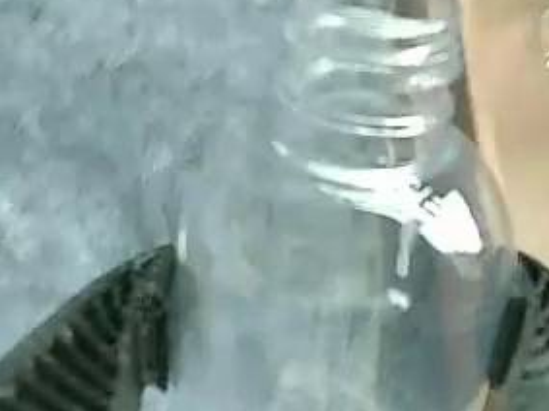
<question>How far is point (80, 107) from point (400, 152), in cm? A rough figure will do. Spell it out.</question>
<answer>Fifteen centimetres.</answer>
<question>Depth reading at point (22, 57), in cm? A rough figure will do. Spell it out.</question>
<answer>Twenty-three centimetres.</answer>
<question>Estimate the distance from the camera to point (241, 264). (in cm) A rough figure will do. Spell it out.</question>
<answer>Eleven centimetres.</answer>
